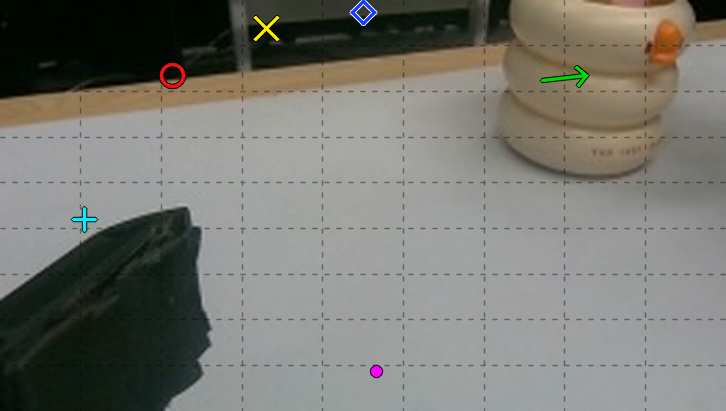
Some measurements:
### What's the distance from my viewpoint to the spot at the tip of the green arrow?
308 mm

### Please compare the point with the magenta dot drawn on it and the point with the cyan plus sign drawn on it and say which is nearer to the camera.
The point with the magenta dot drawn on it

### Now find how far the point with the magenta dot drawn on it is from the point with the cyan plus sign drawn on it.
174 mm

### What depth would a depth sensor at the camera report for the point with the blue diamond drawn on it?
1787 mm

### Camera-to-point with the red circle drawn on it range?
1712 mm

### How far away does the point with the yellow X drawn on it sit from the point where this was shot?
1761 mm

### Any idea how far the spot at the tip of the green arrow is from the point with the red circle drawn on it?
1564 mm

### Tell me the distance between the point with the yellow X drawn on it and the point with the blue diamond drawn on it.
283 mm

